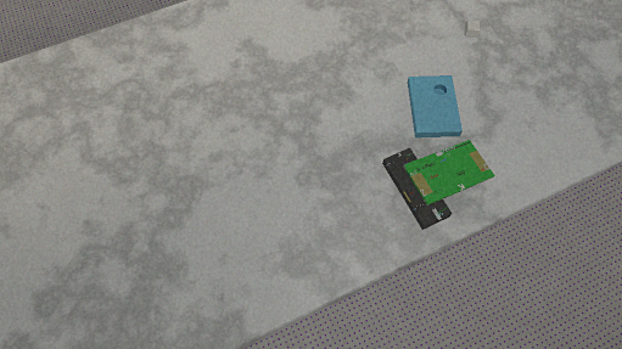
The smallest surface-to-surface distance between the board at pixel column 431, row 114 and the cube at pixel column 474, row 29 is 8.8 centimeters.
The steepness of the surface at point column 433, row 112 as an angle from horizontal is 0 degrees.
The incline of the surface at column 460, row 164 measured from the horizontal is 9 degrees.
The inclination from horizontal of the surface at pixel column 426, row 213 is 1 degree.
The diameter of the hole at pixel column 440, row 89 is 1.9 centimeters.
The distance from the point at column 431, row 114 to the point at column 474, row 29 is 16.9 centimeters.
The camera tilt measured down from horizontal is 65 degrees.
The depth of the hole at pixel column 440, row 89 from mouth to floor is 1.1 centimeters.
